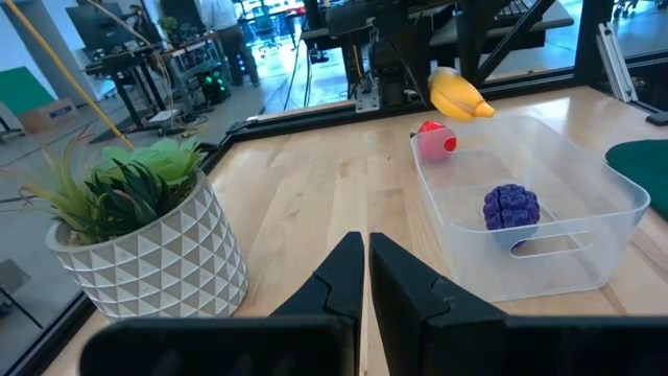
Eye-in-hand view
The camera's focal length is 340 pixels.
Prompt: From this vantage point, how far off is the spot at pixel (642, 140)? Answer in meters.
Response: 0.400 m

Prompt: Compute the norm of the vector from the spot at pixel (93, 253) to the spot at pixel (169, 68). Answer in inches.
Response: 179.0 in

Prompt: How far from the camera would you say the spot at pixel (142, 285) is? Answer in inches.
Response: 10.2 in

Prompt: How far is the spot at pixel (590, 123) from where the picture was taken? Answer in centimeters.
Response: 50.4 cm

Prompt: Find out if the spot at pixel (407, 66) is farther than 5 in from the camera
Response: Yes

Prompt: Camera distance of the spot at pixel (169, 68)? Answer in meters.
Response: 4.090 m

